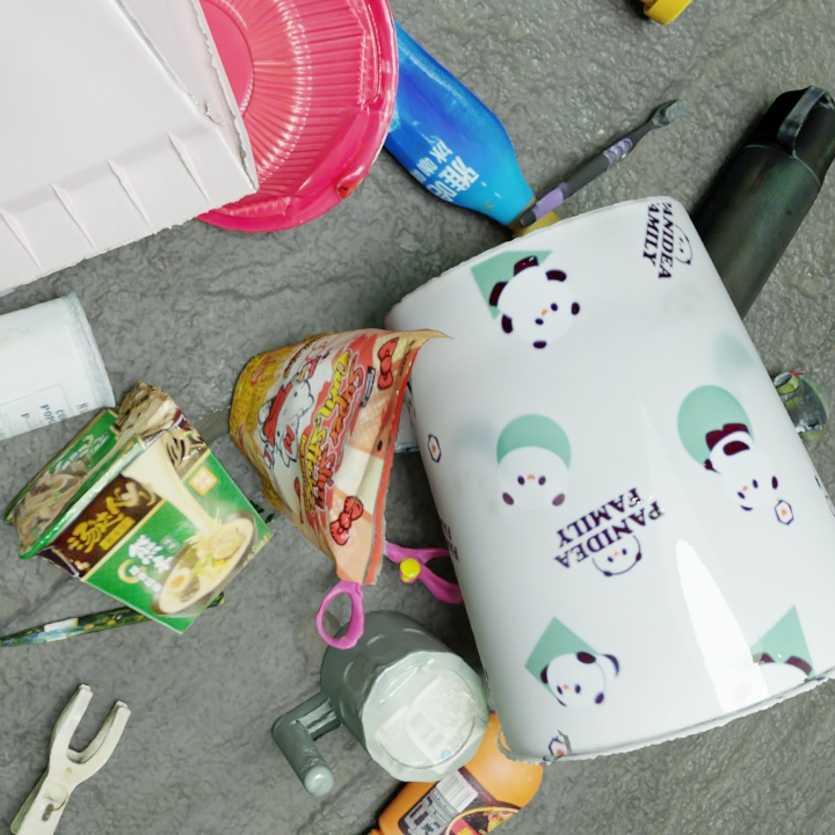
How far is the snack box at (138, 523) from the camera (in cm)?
61.7
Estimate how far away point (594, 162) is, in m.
0.702
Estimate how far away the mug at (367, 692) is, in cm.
65.9
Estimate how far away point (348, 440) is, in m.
0.554
